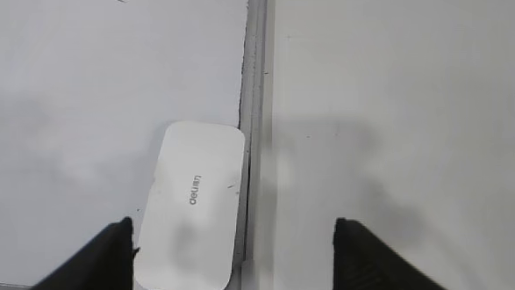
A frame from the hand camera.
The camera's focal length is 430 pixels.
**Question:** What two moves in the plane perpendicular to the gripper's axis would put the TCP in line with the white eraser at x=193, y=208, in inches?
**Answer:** Shift 0.9 in left and 2.9 in down.

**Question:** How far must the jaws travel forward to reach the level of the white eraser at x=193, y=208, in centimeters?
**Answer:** 14.6 cm forward.

